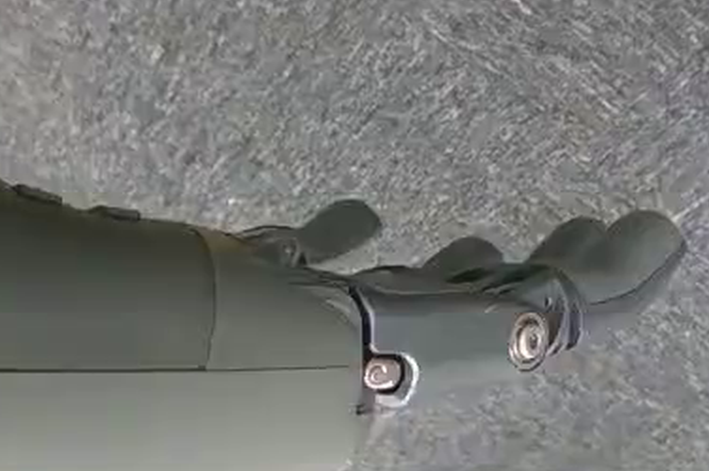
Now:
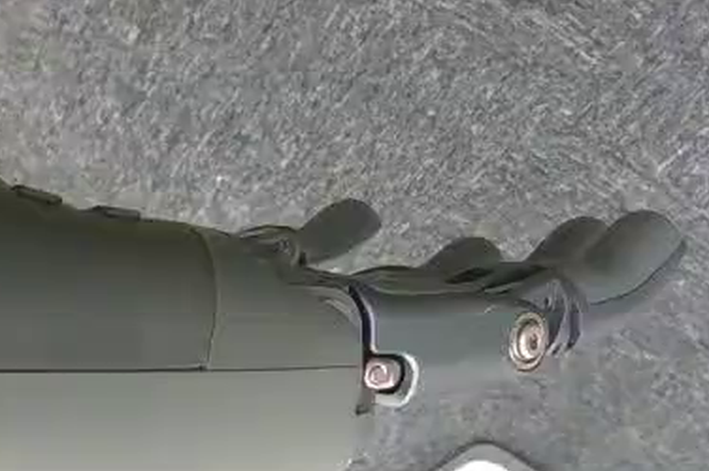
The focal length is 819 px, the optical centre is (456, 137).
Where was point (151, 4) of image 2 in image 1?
[177, 26]
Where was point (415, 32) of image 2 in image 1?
[438, 71]
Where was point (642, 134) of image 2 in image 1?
[658, 185]
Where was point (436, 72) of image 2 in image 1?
[456, 111]
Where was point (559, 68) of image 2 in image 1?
[579, 115]
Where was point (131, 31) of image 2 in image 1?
[154, 50]
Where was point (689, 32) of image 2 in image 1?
out of view
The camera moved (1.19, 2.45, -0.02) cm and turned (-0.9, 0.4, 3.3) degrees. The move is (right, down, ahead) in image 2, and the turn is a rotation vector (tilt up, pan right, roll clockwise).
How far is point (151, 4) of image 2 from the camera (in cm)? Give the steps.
Match in image 1: (177, 26)
Lens distortion: small
Without the rotation = (177, 26) rotated by (0.9, -0.4, -3.3) degrees = (164, 29)
Disparity in y = 29 - 4 = 25 px
Pixels from centre = 29 - 137 = -108 px
Depth = (focal length * move down - pixels from centre * move ahead) / disparity = (819 * 2.45 - (-108) * (-0.02)) / 25 = (2006.55 - 2.16) / 25 = 2004.39 / 25 = 80.2 cm
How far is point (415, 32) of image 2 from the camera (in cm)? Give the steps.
Match in image 1: (438, 71)
Lens distortion: small
Without the rotation = (438, 71) rotated by (0.9, -0.4, -3.3) degrees = (428, 59)
Disparity in y = 59 - 32 = 27 px
Pixels from centre = 59 - 137 = -78 px
Depth = (focal length * move down - pixels from centre * move ahead) / disparity = (819 * 2.45 - (-78) * (-0.02)) / 27 = (2006.55 - 1.56) / 27 = 2004.99 / 27 = 74.3 cm
